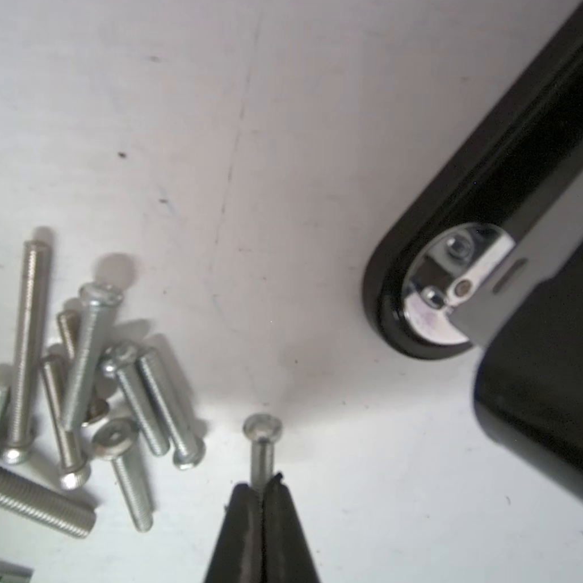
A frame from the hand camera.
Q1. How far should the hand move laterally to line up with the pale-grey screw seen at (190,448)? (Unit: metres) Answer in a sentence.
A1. The arm's lateral step to align the jaws with the pale-grey screw seen at (190,448) is 0.017 metres left.

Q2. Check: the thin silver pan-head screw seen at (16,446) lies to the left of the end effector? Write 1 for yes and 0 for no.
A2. 1

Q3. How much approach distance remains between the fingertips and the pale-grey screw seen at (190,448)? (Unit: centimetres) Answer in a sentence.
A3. Counting only the direction the gripper points, the pale-grey screw seen at (190,448) is ahead of the jaw tips by 1.3 centimetres.

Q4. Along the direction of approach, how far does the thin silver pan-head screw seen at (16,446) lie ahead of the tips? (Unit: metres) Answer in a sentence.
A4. Along where the gripper points, the separation between its tips and the thin silver pan-head screw seen at (16,446) is 0.009 metres.

